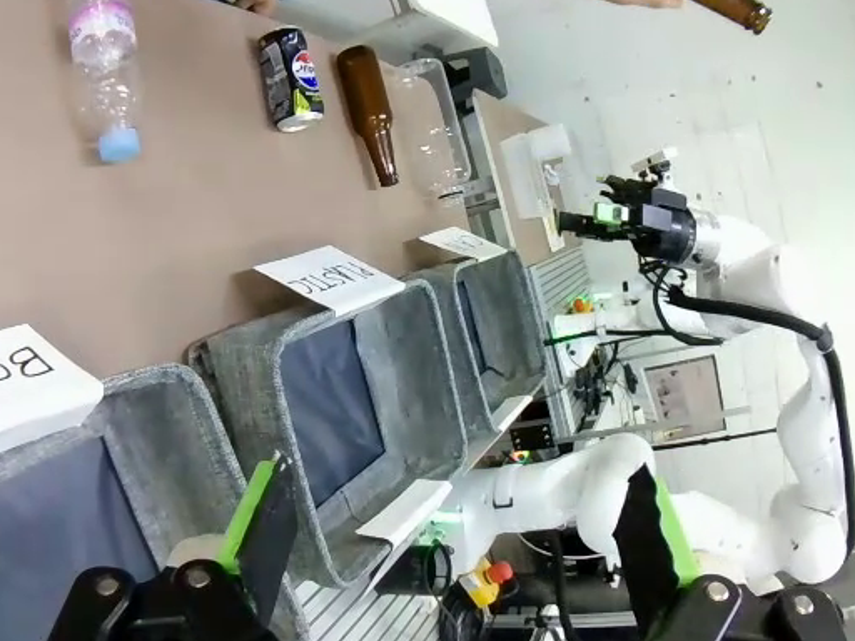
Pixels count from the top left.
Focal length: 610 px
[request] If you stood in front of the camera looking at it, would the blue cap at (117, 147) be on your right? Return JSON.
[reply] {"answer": "yes"}
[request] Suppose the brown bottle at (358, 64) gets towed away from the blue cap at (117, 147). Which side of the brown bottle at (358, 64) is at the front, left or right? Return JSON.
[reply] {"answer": "right"}
